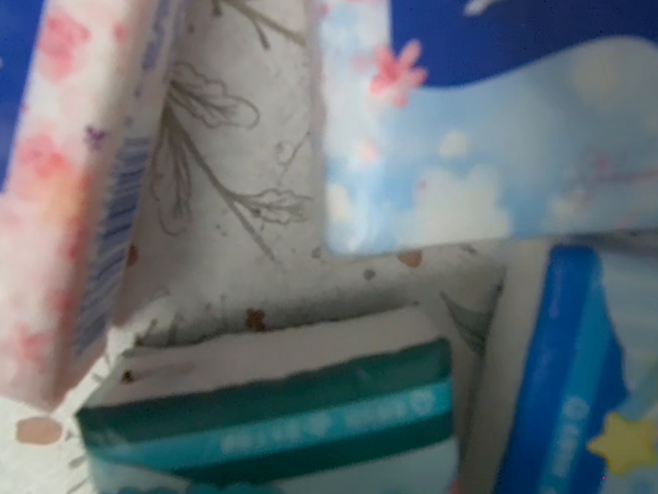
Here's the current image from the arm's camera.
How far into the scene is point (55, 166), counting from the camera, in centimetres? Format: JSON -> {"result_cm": 6.7}
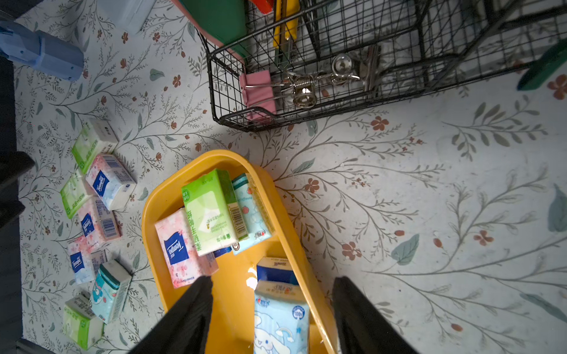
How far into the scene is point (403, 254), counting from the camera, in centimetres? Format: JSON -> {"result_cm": 20.0}
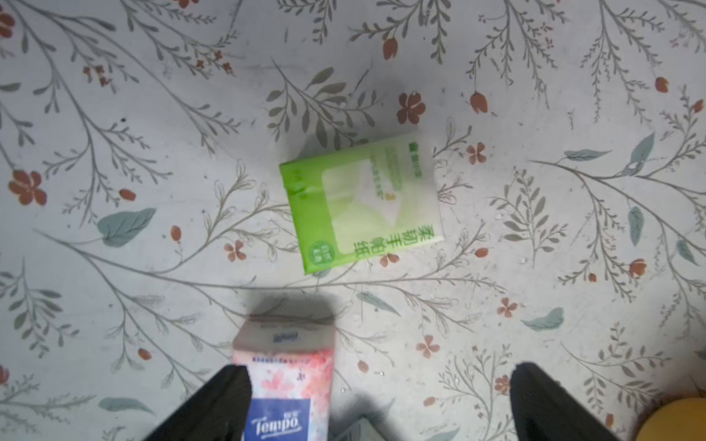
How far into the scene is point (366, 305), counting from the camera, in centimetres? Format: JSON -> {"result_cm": 18.4}
